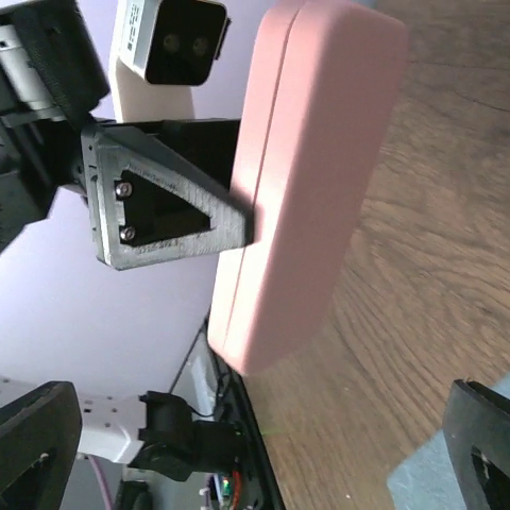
**Tell the distance of the fingers tips to the pink case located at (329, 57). (in millimetres) Say it as you would aloud.**
one hundred eight millimetres

